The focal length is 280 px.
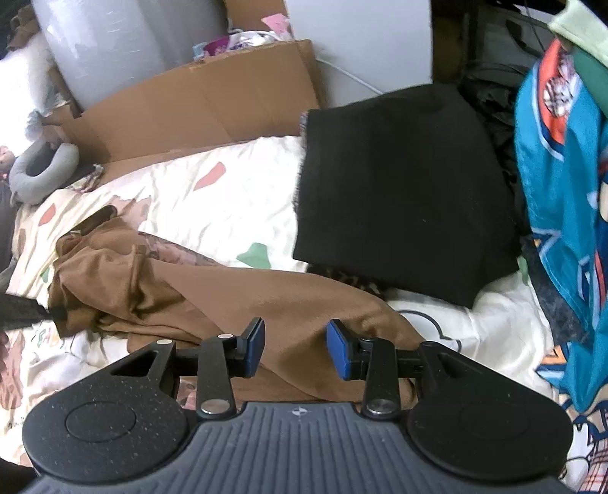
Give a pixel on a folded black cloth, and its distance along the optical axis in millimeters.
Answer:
[399, 198], 291 millimeters

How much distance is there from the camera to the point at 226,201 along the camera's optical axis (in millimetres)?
471

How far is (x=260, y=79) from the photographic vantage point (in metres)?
0.440

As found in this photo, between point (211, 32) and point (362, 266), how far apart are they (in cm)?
75.8

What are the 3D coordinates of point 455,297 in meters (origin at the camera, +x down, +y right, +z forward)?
(0.040, 0.160, 0.273)

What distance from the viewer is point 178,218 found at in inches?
18.74

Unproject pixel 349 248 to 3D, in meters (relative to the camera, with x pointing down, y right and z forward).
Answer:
(-0.012, 0.045, 0.290)

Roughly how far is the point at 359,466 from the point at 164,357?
0.213ft

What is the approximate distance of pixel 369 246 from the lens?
285mm

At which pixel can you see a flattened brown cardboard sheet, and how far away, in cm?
(201, 110), 54.6 cm

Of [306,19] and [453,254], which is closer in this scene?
[453,254]

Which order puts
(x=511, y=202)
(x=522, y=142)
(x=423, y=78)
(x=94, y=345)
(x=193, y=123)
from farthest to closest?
(x=193, y=123) > (x=423, y=78) > (x=94, y=345) > (x=511, y=202) > (x=522, y=142)

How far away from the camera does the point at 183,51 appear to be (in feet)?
1.704

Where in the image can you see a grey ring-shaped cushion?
(45, 174)

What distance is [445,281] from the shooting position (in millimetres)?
275

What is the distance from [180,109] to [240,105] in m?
0.175

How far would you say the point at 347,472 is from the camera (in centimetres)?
4.0

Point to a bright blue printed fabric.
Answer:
(562, 182)

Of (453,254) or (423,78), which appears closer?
(453,254)

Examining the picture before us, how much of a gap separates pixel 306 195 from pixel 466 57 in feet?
1.765

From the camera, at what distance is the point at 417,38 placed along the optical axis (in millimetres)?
342
